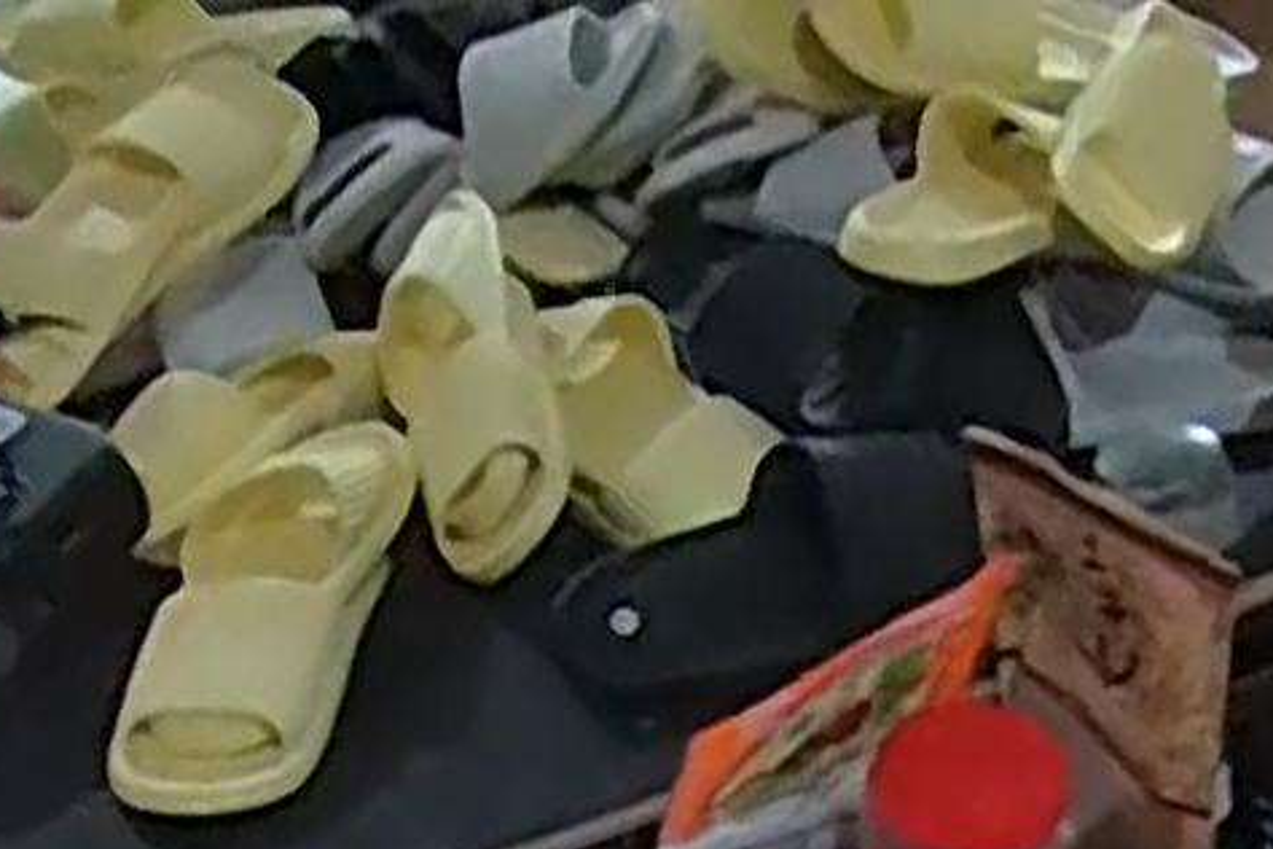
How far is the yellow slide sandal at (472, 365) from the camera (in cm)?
117.7
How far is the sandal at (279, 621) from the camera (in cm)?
108.2
